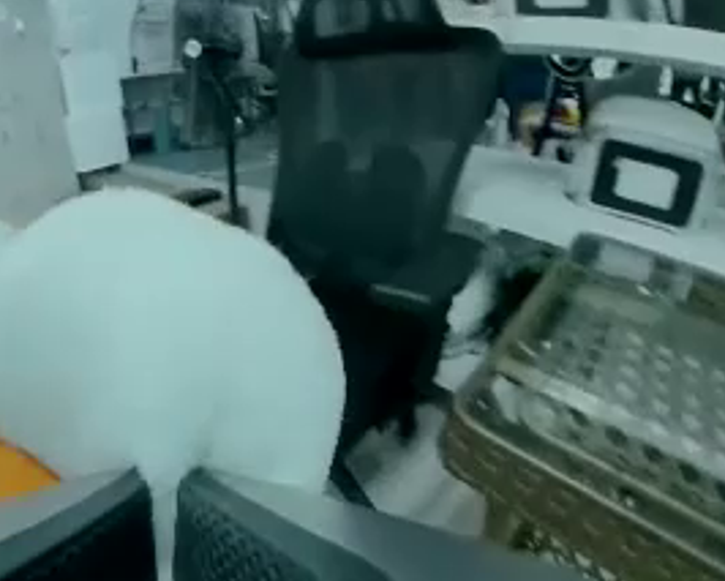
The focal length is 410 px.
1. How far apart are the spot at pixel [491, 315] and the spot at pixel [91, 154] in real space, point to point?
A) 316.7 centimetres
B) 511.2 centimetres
A
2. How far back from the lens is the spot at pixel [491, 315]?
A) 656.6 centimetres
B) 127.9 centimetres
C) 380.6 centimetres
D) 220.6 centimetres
B
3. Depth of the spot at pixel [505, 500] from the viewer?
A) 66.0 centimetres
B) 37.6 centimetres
B
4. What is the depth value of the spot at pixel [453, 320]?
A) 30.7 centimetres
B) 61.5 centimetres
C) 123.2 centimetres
C
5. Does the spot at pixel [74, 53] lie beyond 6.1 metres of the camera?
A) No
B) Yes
A
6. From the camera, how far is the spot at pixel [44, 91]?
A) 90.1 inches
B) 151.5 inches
A
